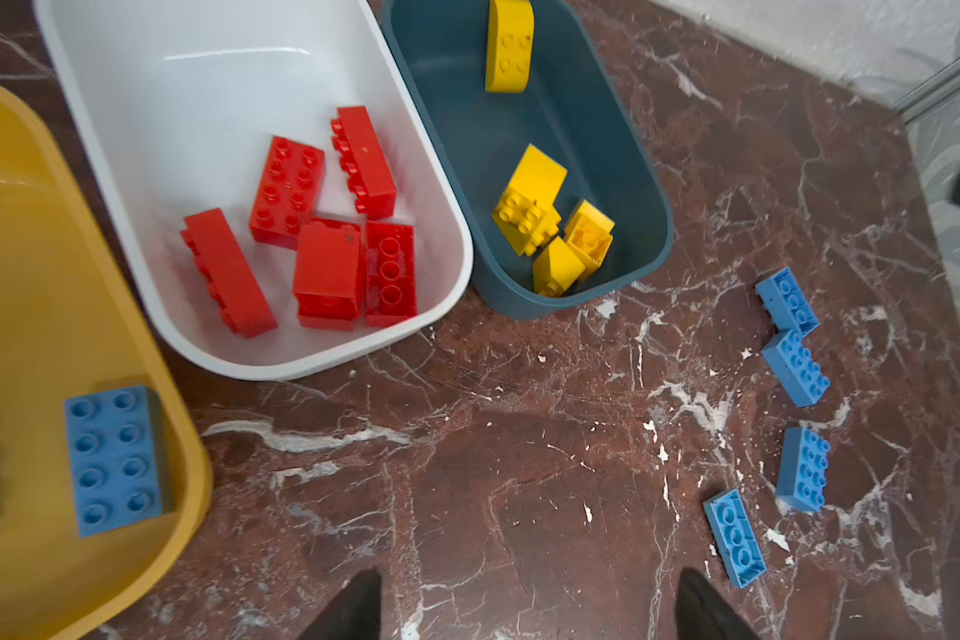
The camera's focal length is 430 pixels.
Distance and direction, both horizontal and vertical, from the gripper's aim to the white tub at (203, 60)?
A) 21.5 centimeters to the left / 12.2 centimeters up B) 21.5 centimeters to the right / 12.2 centimeters up C) 21.5 centimeters to the left / 12.2 centimeters down D) 21.5 centimeters to the right / 12.2 centimeters down
A) 21.5 centimeters to the left / 12.2 centimeters up
What's the straight-line gap from fingertip to the blue brick at (723, 508)?
A) 31.1 centimeters B) 8.4 centimeters C) 59.9 centimeters D) 16.2 centimeters
A) 31.1 centimeters
Is the tool tip left of the long blue lego at (779, 290)?
A) Yes B) No
A) Yes
Need depth of the long blue lego at (779, 290) from the camera.
A) 42.5 centimeters B) 21.1 centimeters
A) 42.5 centimeters
The yellow tub at (32, 332) closer than 60 centimeters to the fingertips?
A) Yes B) No
A) Yes
